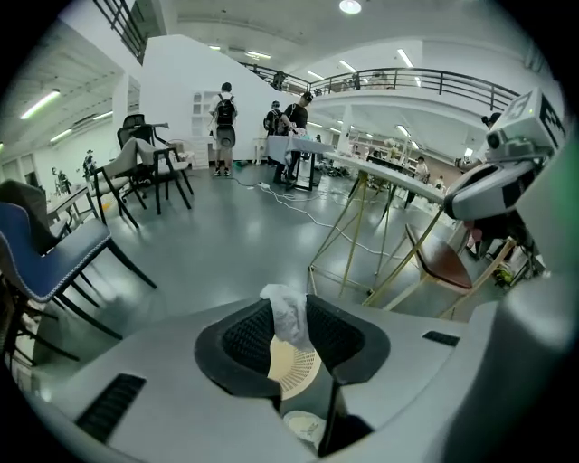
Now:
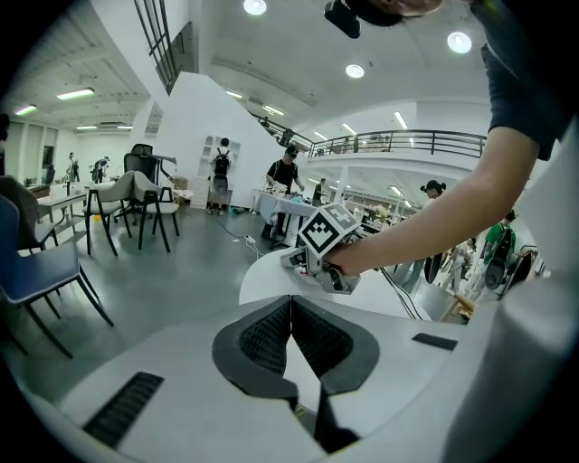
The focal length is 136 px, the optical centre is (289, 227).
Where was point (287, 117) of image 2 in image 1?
[274, 59]
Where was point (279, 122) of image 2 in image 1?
[267, 66]
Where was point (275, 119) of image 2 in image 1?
[262, 64]
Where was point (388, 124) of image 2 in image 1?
[391, 61]
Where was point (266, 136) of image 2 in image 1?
[258, 81]
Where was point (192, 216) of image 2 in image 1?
[198, 176]
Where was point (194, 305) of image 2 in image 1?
[233, 244]
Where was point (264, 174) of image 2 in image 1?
[262, 121]
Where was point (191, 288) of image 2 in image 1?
[225, 232]
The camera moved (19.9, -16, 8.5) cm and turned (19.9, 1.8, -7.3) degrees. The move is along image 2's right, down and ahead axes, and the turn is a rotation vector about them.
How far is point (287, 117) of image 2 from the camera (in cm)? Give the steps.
In image 1: (274, 59)
Lens distortion: too large to triangulate
Depth: about 746.9 cm
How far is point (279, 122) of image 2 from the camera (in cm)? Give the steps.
In image 1: (267, 66)
Lens distortion: too large to triangulate
Depth: about 770.4 cm
